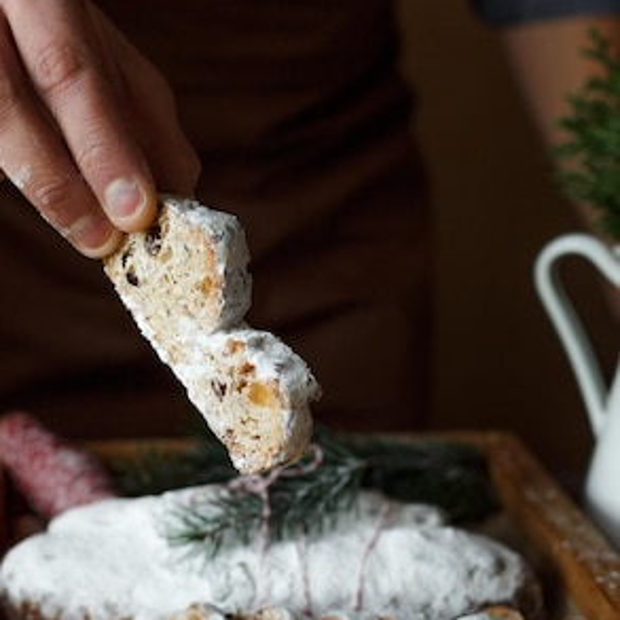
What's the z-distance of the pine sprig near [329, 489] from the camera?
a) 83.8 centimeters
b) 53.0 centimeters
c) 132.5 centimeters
a

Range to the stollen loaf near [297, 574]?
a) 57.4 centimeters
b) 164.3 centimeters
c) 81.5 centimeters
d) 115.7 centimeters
c

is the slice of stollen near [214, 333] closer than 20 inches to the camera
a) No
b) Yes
a

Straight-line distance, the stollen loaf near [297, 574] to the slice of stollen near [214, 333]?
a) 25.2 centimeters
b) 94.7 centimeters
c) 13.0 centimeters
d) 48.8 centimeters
c

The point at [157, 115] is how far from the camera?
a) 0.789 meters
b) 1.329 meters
a

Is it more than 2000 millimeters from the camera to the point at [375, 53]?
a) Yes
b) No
b

